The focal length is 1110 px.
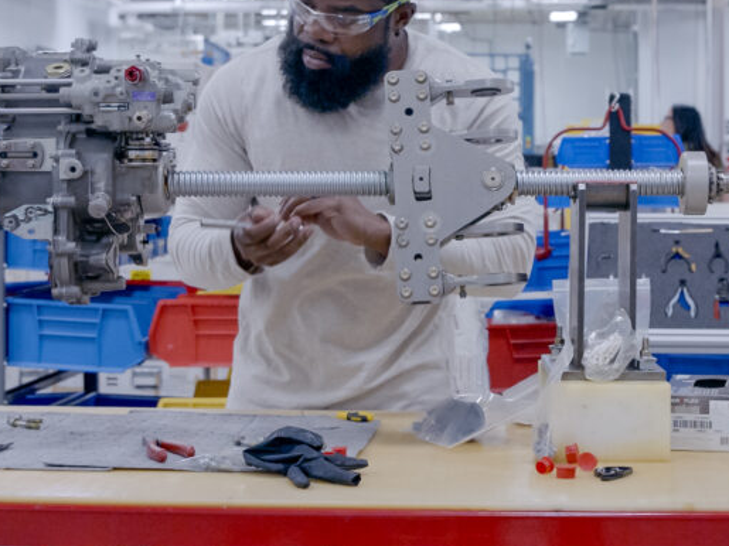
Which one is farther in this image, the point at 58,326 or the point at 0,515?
the point at 58,326

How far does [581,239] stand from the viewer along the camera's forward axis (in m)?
1.37

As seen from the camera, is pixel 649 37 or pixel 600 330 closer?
pixel 600 330

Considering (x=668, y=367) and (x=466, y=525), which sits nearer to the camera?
(x=466, y=525)

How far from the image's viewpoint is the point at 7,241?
3.41 metres

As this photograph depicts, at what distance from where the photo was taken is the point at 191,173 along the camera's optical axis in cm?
134

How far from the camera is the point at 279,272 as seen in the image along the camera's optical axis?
171cm

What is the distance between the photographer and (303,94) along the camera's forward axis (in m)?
1.68

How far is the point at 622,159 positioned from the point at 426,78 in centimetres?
170

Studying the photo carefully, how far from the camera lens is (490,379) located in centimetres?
301

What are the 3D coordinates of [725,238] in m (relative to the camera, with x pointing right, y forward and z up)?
(0.86, 2.71, 0.08)

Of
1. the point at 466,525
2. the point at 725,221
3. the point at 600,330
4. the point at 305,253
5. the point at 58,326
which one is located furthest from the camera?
the point at 58,326

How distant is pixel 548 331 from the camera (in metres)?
2.97

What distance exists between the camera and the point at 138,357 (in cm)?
325

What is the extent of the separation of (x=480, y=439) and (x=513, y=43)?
57.8ft

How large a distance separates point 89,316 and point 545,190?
2230mm

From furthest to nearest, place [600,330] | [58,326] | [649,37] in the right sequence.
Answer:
[649,37]
[58,326]
[600,330]

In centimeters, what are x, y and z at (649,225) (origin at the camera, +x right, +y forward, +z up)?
(68, 270, 11)

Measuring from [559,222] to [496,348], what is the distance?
781 mm

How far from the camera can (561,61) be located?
710 inches

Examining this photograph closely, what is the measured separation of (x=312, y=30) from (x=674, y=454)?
0.76 metres

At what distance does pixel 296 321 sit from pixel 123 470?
0.48m

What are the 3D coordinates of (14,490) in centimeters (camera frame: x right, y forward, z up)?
(-38, 120, -24)
